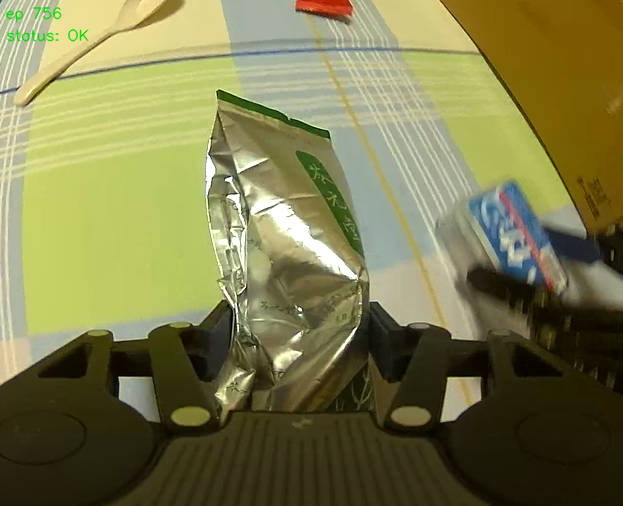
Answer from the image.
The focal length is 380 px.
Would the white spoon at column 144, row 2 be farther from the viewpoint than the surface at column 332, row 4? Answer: Nope
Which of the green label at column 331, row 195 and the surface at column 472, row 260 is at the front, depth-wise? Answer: The green label at column 331, row 195
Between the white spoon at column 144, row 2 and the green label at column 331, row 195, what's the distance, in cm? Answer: 22.1 cm
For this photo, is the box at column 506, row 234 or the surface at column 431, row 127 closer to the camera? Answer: The box at column 506, row 234
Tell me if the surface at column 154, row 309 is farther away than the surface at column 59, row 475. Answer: Yep
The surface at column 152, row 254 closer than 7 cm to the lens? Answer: Nope
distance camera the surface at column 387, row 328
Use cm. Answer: 11.4 cm
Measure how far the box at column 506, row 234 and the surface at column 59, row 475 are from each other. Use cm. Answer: 21.5 cm
